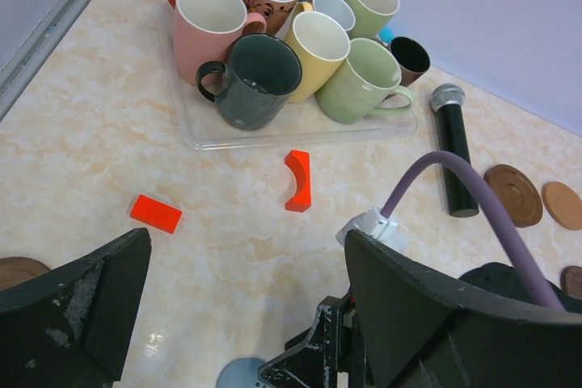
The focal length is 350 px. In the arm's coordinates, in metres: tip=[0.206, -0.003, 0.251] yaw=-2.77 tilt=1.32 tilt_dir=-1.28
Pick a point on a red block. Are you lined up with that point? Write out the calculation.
Red block: pixel (152, 212)
Where the gripper would land if lowered vertically: (176, 308)
Error right in the picture ≈ -0.035 m
Error up in the picture ≈ 0.097 m
Picture right, in the arm's axes = (cos(yaw), sin(yaw)) = (cos(-2.77), sin(-2.77)) = (-0.932, -0.363)
Picture up, in the arm's axes = (-sin(yaw), cos(yaw)) = (0.363, -0.932)
Move = error right · picture right + error up · picture up = -0.035 · (-0.932, -0.363) + 0.097 · (0.363, -0.932) = (0.068, -0.078) m
Goal = tip + move = (0.206, -0.003) + (0.068, -0.078) = (0.274, -0.081) m
Length of the move = √(0.068² + (-0.078)²) = 0.103 m
Lined up (within 0.02 m)? 0.103 ≥ 0.02, so no
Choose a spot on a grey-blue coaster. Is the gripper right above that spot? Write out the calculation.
Grey-blue coaster: pixel (238, 372)
Where the gripper would land if lowered vertically: (176, 308)
Error right in the picture ≈ 0.066 m
Error up in the picture ≈ -0.059 m
Picture right, in the arm's axes = (cos(yaw), sin(yaw)) = (cos(-2.77), sin(-2.77)) = (-0.932, -0.363)
Picture up, in the arm's axes = (-sin(yaw), cos(yaw)) = (0.363, -0.932)
Move = error right · picture right + error up · picture up = 0.066 · (-0.932, -0.363) + (-0.059) · (0.363, -0.932) = (-0.083, 0.031) m
Goal = tip + move = (0.206, -0.003) + (-0.083, 0.031) = (0.123, 0.028) m
Length of the move = √((-0.083)² + 0.031²) = 0.089 m
Lined up (within 0.02 m)? 0.089 ≥ 0.02, so no
